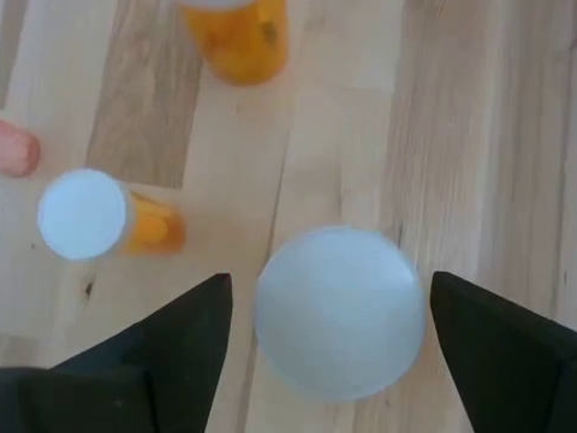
Looking at the white cap at pixel [83, 215], how wide is it?
Answer:
about 1.1 in
Which is closer: the white cap at pixel [83, 215], the wide orange bottle at pixel [238, 28]?
Answer:
the white cap
